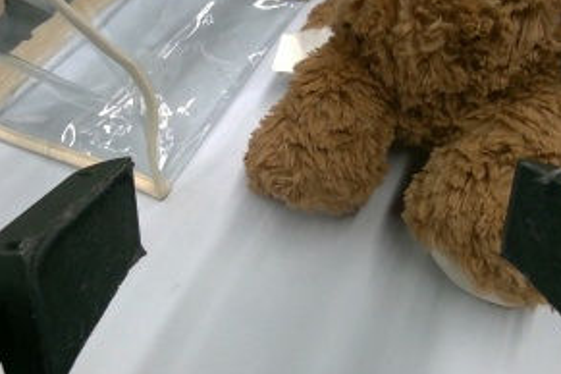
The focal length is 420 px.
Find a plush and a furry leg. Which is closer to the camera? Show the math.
Plush: at (494, 60), depth ≈ 16.7 cm
Furry leg: at (320, 139), depth ≈ 21.1 cm
Comparison: 16.7 < 21.1
Closer to the camera: plush
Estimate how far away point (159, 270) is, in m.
0.256
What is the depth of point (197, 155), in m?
0.308
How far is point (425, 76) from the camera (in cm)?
18.2
